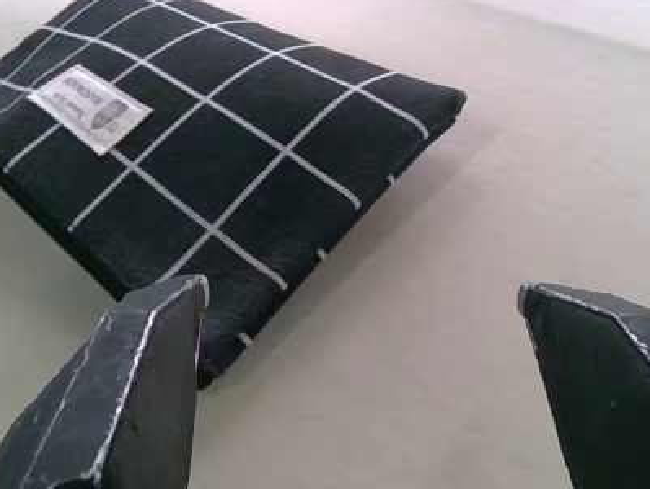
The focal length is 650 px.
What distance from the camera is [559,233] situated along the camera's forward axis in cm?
18.3

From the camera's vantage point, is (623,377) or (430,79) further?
(430,79)

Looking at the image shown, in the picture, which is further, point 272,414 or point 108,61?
point 108,61

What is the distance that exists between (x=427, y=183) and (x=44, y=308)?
0.129 m

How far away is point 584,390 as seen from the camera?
0.083m

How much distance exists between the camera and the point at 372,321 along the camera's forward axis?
0.586ft

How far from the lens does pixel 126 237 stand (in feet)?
0.632

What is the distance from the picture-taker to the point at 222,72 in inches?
8.90

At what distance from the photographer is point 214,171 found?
199mm

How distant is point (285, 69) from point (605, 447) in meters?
0.172

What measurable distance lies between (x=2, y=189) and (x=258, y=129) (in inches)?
3.84

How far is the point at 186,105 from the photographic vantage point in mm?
219

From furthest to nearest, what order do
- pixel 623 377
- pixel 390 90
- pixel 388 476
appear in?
pixel 390 90 > pixel 388 476 > pixel 623 377

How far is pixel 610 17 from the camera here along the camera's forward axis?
236mm

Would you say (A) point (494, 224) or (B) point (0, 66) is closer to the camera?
(A) point (494, 224)

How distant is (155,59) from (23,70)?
0.219 ft

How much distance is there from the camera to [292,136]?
0.201 m

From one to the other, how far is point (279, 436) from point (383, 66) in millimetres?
143

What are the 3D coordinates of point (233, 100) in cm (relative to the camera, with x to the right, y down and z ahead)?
(-3.1, -4.9, 21.5)

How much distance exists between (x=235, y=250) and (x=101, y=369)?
116 mm

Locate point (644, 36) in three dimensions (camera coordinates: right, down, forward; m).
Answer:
(0.114, -0.074, 0.226)

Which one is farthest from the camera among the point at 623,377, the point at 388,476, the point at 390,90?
the point at 390,90

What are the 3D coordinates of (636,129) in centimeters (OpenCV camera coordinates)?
(9.8, -3.6, 20.1)
